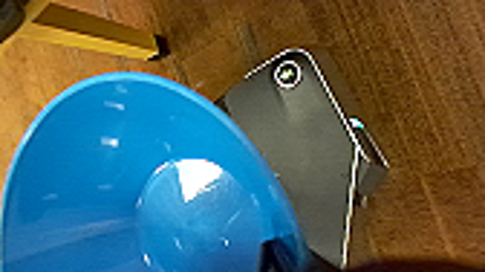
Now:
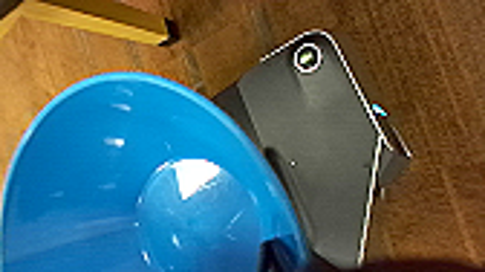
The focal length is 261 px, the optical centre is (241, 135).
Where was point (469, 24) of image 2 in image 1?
[438, 40]
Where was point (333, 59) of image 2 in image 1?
[310, 74]
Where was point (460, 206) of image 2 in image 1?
[439, 212]
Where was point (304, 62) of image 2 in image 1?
[285, 78]
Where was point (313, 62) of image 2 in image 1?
[293, 78]
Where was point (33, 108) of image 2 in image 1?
[23, 121]
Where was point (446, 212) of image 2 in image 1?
[426, 218]
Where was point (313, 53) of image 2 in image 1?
[293, 70]
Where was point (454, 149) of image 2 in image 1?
[431, 157]
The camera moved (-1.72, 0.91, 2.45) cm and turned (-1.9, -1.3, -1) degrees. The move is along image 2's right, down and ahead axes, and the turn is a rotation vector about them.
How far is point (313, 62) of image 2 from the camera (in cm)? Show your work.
Match in image 1: (293, 78)
Lens distortion: small
Corrected for the turn = (293, 78) rotated by (1.9, 1.3, 1) degrees = (301, 70)
Parallax in x = 301 − 313 = -12 px
Pixels from centre = 301 − 241 = 60 px
Depth = (focal length × move right − pixels from centre × move ahead) ÷ parallax = (261 × (-1.72) − 60 × 2.45) ÷ (-12) = (-448.92 − 147) ÷ (-12) = -595.92 ÷ (-12) = 49.7 cm
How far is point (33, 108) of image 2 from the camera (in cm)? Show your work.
Match in image 1: (23, 121)
Lens distortion: small
Corrected for the turn = (23, 121) rotated by (1.9, 1.3, 1) degrees = (33, 109)
Parallax in y = 109 − 108 = 1 px, too small to triangulate
Depth by eye ≈ 170.7 cm
